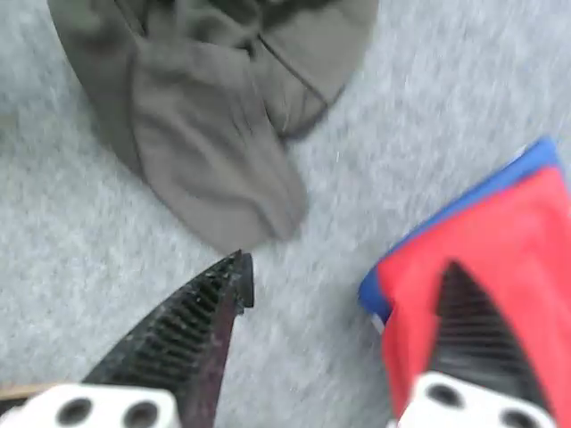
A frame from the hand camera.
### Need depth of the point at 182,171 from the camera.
approx. 24.2 cm

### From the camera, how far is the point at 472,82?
approx. 26.6 cm

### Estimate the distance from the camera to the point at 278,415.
approx. 26.7 cm

